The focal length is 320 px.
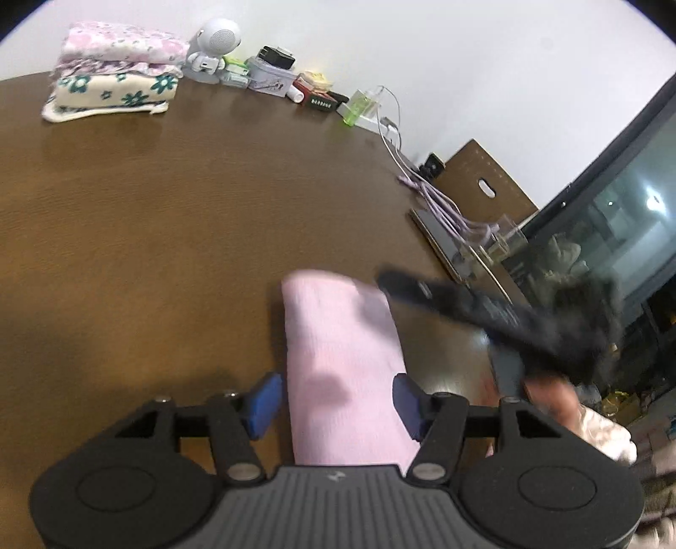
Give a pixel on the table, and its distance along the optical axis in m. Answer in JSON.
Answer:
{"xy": [148, 237], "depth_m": 0.210}

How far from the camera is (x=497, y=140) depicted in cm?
114.4

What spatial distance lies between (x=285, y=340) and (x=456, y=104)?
1.312 metres

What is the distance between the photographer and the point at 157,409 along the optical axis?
0.083m

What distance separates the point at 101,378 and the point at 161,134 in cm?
29.4

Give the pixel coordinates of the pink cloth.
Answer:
(342, 363)

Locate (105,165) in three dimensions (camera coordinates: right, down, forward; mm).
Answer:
(-222, -134, 216)

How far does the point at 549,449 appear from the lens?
0.188 feet

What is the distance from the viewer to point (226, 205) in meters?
0.281

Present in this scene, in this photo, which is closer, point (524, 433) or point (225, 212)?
point (524, 433)

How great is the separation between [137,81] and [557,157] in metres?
1.560

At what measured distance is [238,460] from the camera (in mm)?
61

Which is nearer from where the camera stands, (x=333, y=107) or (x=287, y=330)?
(x=287, y=330)

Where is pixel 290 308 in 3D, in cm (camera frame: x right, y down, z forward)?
(-3.3, 0.2, 21.9)

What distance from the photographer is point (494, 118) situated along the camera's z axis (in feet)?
3.576

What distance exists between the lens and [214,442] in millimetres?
68

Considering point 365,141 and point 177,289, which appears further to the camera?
point 365,141

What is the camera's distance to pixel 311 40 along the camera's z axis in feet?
1.791

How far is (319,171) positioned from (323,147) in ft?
0.376
